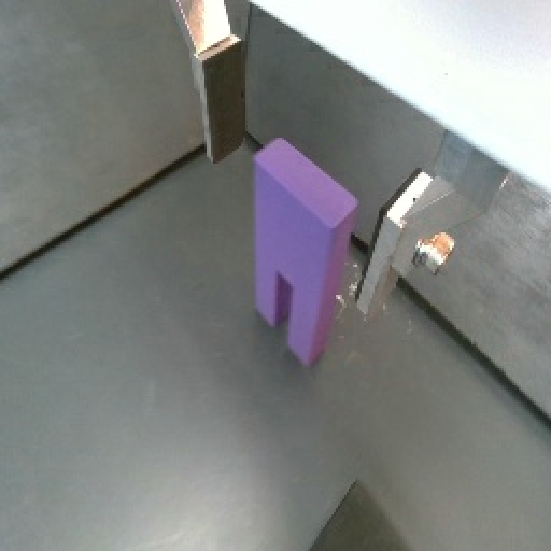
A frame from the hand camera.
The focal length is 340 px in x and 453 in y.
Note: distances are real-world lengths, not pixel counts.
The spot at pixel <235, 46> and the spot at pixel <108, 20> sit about 21 centimeters from each other.
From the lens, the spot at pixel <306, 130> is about 30 centimeters away.
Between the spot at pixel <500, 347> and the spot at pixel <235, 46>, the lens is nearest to the spot at pixel <235, 46>.
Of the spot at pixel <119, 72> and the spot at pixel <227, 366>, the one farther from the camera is the spot at pixel <119, 72>.
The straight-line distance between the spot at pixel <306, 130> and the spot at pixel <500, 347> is 19 centimeters.
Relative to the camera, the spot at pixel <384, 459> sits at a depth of 20 centimeters.
